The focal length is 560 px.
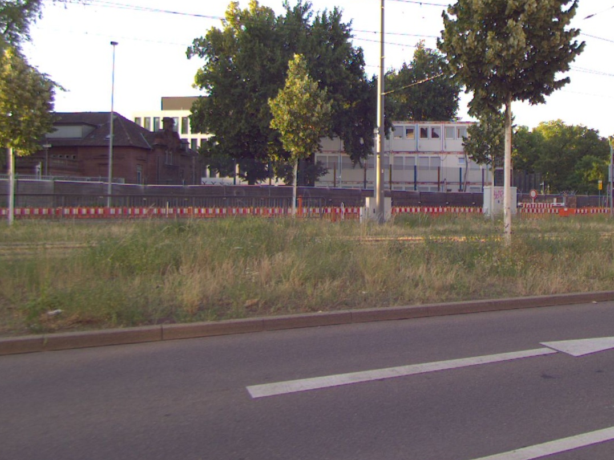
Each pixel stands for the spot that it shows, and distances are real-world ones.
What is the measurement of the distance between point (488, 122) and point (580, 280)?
19.0 meters

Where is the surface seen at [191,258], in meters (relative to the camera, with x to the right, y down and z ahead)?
(-1.81, 0.43, 9.32)

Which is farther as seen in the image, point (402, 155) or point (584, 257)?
point (402, 155)

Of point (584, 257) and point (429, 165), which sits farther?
point (429, 165)

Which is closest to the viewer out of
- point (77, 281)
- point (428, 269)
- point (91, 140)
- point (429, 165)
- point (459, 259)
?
point (77, 281)

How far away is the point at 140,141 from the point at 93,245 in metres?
54.1

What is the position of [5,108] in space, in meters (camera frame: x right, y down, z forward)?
(-9.88, -3.93, 19.69)

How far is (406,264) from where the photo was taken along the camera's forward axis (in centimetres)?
952

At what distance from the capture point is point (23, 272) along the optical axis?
871 centimetres

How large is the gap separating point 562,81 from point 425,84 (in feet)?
179

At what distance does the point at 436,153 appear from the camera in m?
52.4

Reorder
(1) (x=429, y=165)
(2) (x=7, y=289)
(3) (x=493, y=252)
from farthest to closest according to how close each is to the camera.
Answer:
(1) (x=429, y=165)
(3) (x=493, y=252)
(2) (x=7, y=289)

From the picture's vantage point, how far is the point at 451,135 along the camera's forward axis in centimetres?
5207

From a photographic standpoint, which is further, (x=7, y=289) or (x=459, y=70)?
(x=459, y=70)

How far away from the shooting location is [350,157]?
176 ft

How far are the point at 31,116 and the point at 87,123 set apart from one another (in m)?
45.3

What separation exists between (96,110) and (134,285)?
63608mm

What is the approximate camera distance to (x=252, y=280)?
295 inches

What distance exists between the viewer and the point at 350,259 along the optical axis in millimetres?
9657

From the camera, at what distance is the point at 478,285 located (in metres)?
7.61

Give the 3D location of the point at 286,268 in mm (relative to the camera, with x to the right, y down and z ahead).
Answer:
(-282, 523, 8263)

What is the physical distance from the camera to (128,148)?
59288mm

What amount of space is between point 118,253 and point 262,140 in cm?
5065
